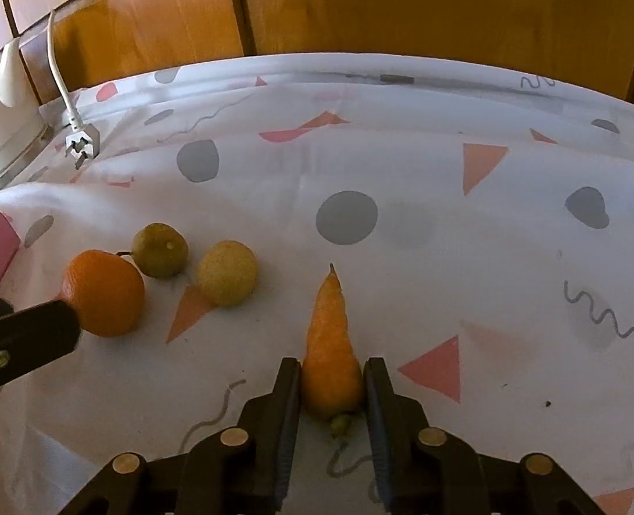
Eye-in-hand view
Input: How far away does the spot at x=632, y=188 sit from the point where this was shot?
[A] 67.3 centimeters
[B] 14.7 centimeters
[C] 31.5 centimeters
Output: [B] 14.7 centimeters
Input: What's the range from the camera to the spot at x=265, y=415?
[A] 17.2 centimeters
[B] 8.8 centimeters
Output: [B] 8.8 centimeters
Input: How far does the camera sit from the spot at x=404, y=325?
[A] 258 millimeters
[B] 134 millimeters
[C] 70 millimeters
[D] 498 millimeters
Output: [B] 134 millimeters
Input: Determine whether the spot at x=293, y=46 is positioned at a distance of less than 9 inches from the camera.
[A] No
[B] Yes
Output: [A] No
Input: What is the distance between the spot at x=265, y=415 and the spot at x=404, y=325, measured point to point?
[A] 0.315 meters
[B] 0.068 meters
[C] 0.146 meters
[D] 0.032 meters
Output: [B] 0.068 meters
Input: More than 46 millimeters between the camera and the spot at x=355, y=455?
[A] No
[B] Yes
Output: [B] Yes
